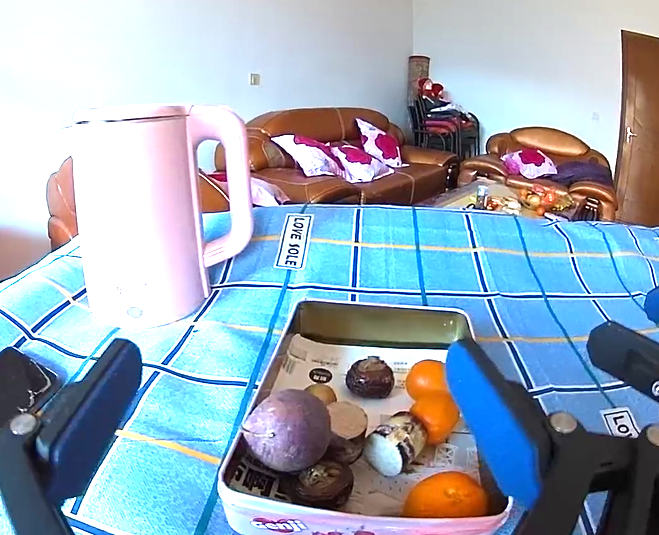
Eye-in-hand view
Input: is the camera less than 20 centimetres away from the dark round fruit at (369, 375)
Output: No
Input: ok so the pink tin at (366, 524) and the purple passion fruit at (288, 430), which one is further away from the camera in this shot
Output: The purple passion fruit
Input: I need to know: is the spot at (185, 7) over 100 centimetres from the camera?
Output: Yes
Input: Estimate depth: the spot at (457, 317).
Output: 31.5 centimetres
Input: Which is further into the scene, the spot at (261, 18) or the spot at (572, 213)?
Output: The spot at (261, 18)
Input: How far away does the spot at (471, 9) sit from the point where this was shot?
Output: 347.9 centimetres
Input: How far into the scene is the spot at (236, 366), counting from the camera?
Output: 30.6 centimetres
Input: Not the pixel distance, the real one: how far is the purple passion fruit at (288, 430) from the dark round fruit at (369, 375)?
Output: 11.0 centimetres
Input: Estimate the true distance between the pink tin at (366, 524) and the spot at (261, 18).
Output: 305.7 centimetres
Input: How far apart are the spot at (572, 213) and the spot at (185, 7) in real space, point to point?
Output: 282.0 centimetres
